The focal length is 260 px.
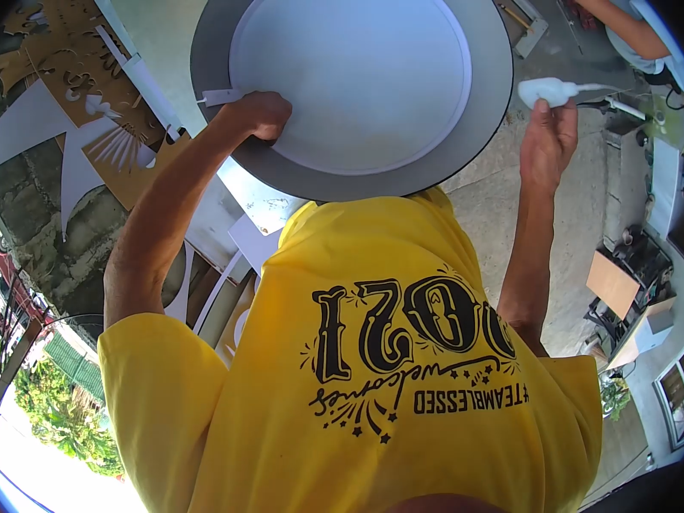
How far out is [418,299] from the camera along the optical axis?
23.4 centimetres

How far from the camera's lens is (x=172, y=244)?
0.232 metres

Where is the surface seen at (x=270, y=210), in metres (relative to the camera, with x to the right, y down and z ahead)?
(-0.151, -0.097, 0.537)

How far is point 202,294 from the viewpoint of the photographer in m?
1.032

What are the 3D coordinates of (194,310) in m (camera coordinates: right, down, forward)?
(-0.628, 0.234, 0.980)

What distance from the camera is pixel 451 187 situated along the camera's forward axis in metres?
1.288

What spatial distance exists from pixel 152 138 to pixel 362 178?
1.198 m

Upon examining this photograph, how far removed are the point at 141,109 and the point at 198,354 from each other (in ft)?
4.829

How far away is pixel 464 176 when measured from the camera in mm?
1245

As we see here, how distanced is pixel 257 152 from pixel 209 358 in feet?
1.151

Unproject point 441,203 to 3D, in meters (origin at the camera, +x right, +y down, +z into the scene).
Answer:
(0.161, -0.086, 0.398)

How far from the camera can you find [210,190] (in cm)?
112.0

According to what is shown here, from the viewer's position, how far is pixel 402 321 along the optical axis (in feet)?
0.686

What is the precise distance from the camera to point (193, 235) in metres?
1.116

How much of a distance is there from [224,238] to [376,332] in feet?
3.678

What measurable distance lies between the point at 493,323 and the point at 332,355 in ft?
0.456

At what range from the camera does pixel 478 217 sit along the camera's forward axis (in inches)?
54.46
